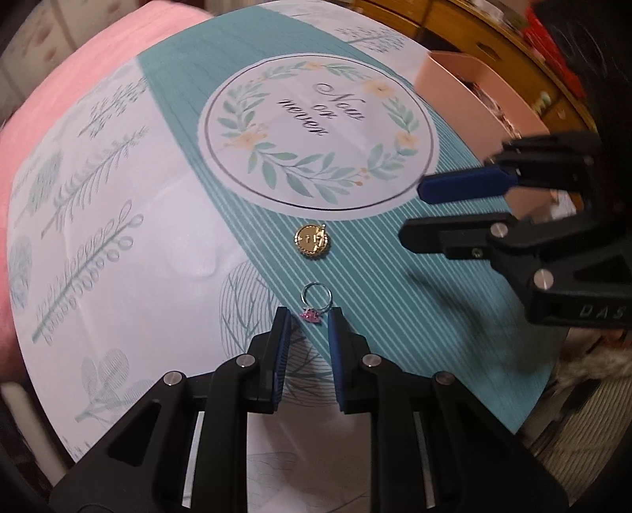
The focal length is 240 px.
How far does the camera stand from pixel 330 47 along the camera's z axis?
0.211m

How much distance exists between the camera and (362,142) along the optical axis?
0.556 feet

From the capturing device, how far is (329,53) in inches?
8.11

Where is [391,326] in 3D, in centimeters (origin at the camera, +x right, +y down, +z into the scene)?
(4.9, 4.7, 13.5)

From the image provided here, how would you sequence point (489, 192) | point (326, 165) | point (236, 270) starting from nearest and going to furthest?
point (489, 192) → point (236, 270) → point (326, 165)

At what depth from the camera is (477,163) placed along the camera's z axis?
0.579ft

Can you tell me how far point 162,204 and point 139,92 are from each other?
0.176 metres

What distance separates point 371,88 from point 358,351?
0.221 metres

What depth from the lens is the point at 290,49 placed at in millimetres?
205

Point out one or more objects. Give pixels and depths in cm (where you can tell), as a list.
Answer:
- pink charm (310, 315): 13.5 cm
- wooden cabinet (474, 23)
- tablecloth (177, 71): 19.1 cm

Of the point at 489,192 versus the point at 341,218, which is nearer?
the point at 489,192

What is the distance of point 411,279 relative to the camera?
144 mm

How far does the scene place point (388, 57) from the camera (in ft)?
0.701

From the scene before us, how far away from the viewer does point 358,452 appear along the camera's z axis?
0.112m

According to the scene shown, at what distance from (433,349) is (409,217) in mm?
90

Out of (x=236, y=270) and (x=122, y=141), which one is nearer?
(x=236, y=270)

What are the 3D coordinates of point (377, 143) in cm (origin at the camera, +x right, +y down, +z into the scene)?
(5.2, -8.1, 17.0)

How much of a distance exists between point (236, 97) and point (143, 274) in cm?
16.3
